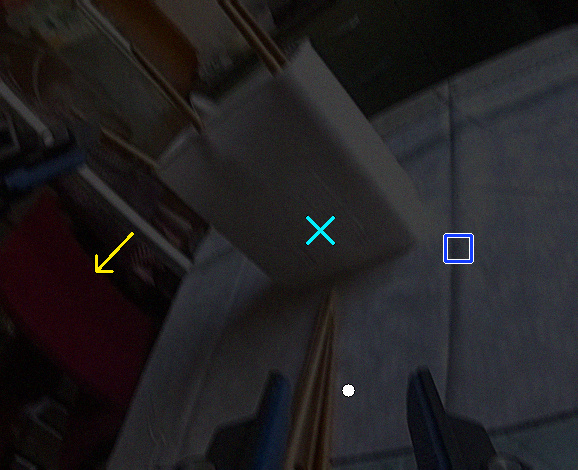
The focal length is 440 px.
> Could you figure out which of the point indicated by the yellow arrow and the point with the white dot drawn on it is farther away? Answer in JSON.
{"estimate": "point indicated by the yellow arrow"}
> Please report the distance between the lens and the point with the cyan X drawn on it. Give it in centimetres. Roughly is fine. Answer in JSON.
{"estimate_cm": 32}
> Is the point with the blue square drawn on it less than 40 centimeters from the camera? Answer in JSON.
{"estimate": true}
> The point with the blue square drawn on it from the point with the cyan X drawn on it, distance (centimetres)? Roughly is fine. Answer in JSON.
{"estimate_cm": 10}
